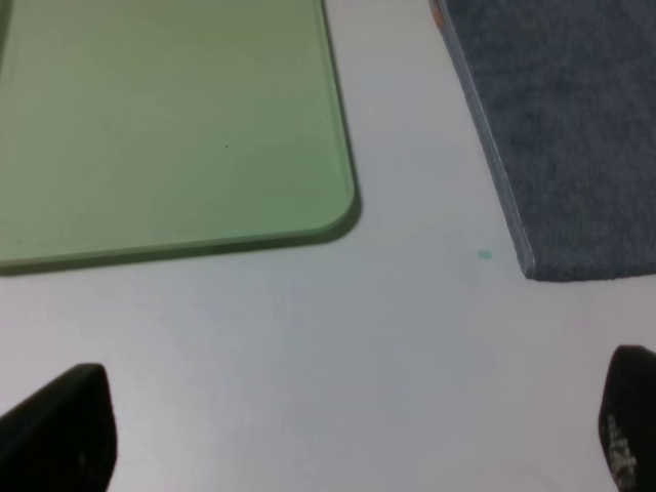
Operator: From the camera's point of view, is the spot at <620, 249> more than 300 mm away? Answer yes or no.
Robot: yes
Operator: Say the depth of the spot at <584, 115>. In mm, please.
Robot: 455 mm
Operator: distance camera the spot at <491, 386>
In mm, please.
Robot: 364 mm
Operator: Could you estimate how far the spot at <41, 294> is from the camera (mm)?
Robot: 391 mm
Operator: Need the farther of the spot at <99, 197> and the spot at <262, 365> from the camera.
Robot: the spot at <99, 197>
